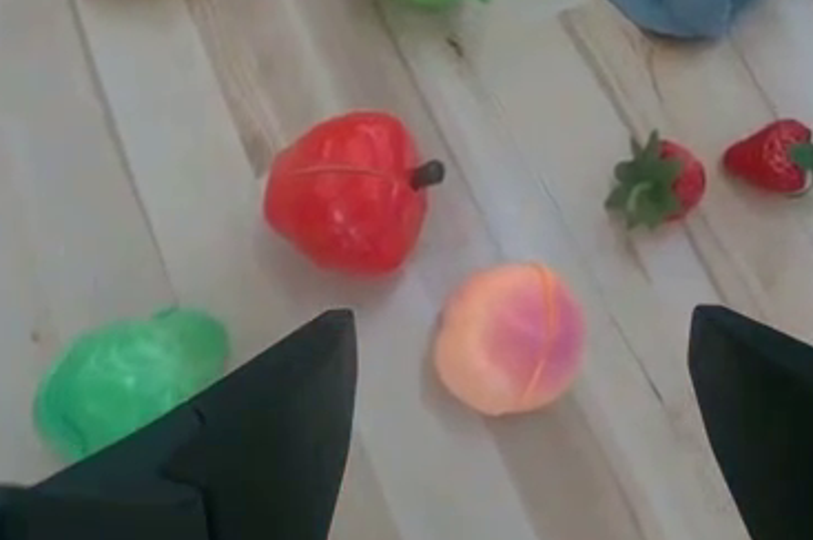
Question: how far forward must the claw go to be level with the peach-coloured toy fruit
1: 0.115 m
2: 0.385 m
3: 0.210 m
Answer: 1

Question: From the camera's perspective on the wrist, up or down to point at the peach-coloured toy fruit?
1: up
2: down
Answer: 2

